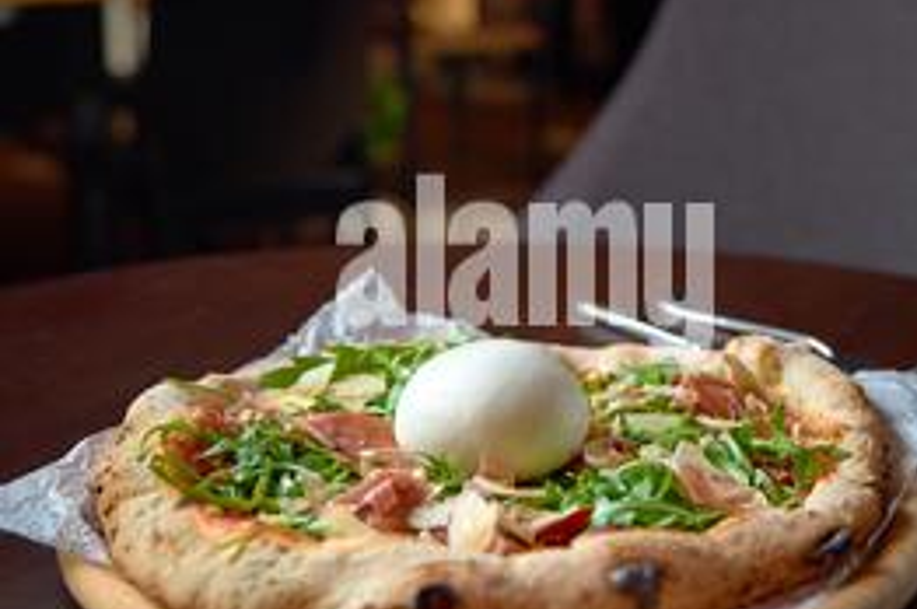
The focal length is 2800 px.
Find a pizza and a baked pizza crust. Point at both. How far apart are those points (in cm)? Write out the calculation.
Pizza: at (495, 498), depth ≈ 106.0 cm
Baked pizza crust: at (502, 589), depth ≈ 95.5 cm
Gap across the image ≈ 2.4 cm
Depth gap = 106.0 − 95.5 = 10.5 cm
Total distance = √(gap across the image² + depth gap²) = √(2.4² + 10.5²) = 10.8 cm
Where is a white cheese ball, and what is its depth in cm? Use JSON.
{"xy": [495, 411], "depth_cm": 108.6}
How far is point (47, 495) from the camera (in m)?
1.114
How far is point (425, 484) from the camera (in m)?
1.069
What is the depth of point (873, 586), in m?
1.003
